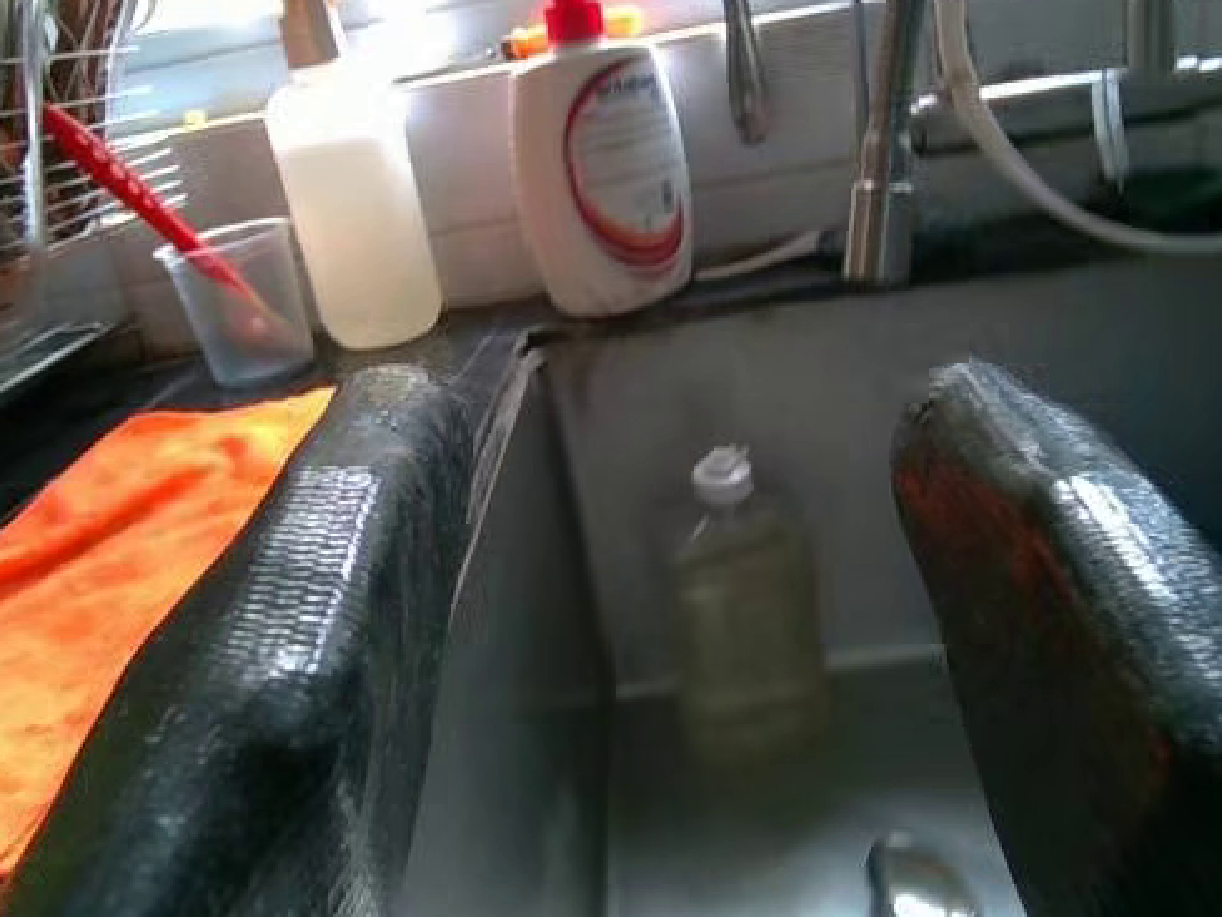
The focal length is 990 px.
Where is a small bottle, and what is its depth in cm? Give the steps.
Pixel: (754, 690)
Edge pixels: (678, 607), (813, 602)
Span in the image = √((813 − 678)² + (607 − 602)²) = 135 px
Physical span ≈ 7.3 cm
Depth = focal length × physical span / span in the image = 990 × 7.3 / 135 = 53.5 cm
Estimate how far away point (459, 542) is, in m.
0.093
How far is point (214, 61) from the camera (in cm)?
60.6
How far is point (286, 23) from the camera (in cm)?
49.4
